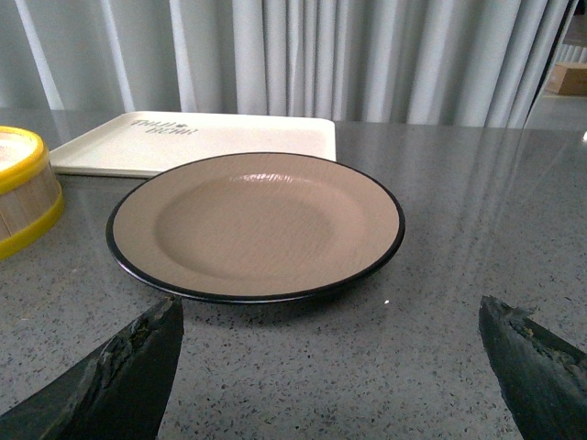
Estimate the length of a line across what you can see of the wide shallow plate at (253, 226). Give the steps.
Real size ~ 21.3 cm
Edges: (106, 233), (403, 222)
Size in pixels = sqrt((403 - 106)**2 + (233 - 222)**2) = 297 px
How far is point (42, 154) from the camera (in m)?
0.35
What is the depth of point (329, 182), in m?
0.35
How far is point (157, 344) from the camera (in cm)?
8.5
